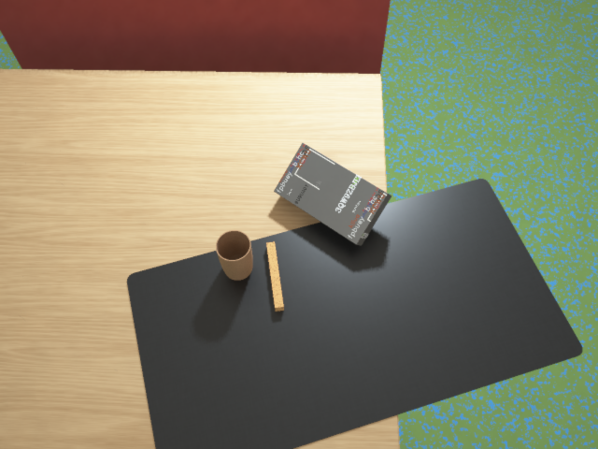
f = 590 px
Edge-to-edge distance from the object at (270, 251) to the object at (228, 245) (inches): 0.9
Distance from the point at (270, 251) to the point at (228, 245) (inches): 2.5
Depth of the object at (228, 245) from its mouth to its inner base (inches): 2.6
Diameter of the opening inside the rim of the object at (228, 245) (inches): 1.9
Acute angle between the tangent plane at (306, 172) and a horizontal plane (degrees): 32
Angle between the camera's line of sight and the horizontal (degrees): 59
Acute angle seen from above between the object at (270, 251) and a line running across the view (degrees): 82
